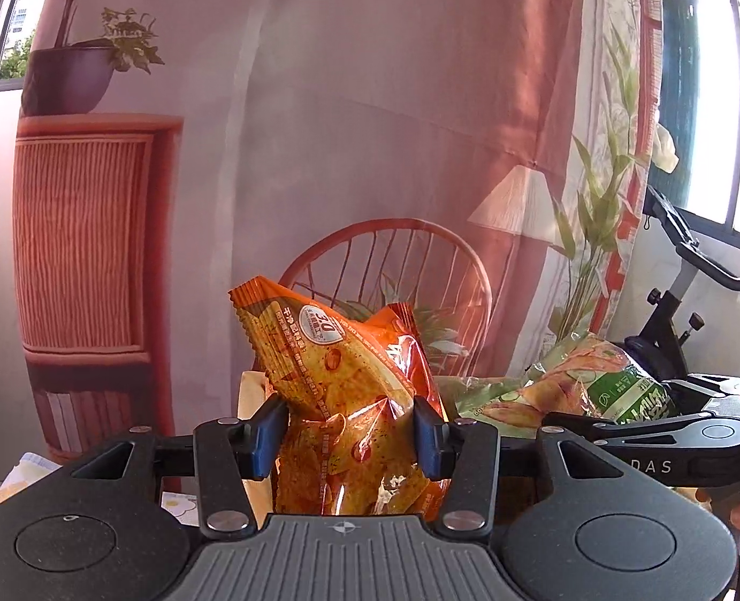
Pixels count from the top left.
Give me the depth of the spot at (393, 76). -> approximately 46.5 centimeters
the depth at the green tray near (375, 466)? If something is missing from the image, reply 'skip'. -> skip
At which pixel can you see an orange snack bag, and how far away, in centimeters? If something is missing from the image, reply 'skip'. -> (348, 402), 13.1 centimeters
Depth comparison between the spot at (184, 81) and the spot at (443, 253): which is farther? -> the spot at (443, 253)
